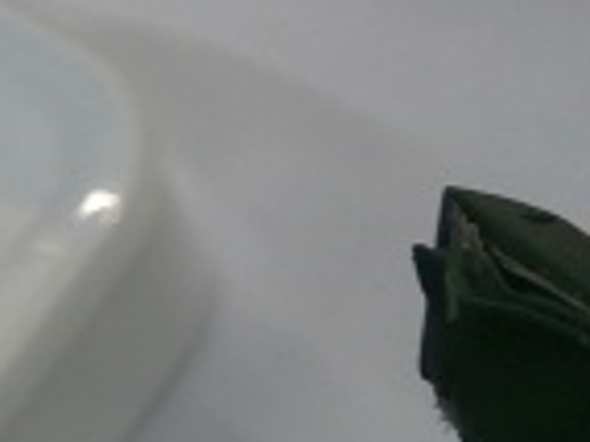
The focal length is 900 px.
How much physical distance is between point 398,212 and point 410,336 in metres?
0.027

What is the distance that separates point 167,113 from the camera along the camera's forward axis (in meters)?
0.221

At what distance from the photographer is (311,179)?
0.677ft

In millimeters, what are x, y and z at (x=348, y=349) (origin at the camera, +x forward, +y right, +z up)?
(187, 10, -25)

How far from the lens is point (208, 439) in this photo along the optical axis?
18.3cm

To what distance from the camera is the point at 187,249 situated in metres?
0.203

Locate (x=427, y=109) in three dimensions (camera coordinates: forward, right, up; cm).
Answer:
(21.0, 2.7, 2.5)

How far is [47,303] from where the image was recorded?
0.203m

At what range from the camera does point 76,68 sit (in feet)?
0.764

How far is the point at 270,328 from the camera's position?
0.630 feet

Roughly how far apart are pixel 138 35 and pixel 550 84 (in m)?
0.099

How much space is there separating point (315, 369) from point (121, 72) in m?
0.094

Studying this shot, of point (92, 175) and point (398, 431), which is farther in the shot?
point (92, 175)

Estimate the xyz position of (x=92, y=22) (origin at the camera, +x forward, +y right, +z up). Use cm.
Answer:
(23.9, -5.5, 5.4)

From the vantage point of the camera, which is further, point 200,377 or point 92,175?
point 92,175

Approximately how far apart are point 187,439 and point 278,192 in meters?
0.059

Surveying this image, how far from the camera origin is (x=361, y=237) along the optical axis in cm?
19.8

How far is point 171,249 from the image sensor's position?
204 mm

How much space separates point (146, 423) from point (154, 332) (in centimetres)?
2.0

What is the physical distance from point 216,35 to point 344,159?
50 millimetres
